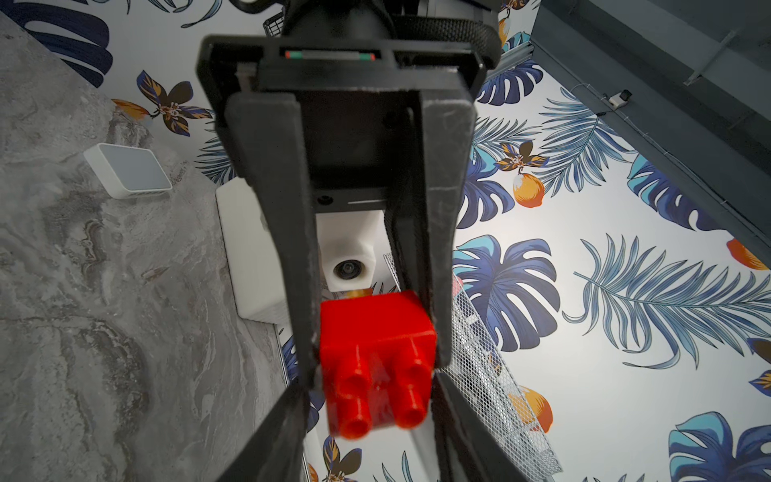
- What distance separates the red lego brick at x=378, y=335 from the camera? Answer in metres. A rough figure will do.
= 0.08
- Is the red lego brick at x=378, y=335's width under 0.02 meters?
= No
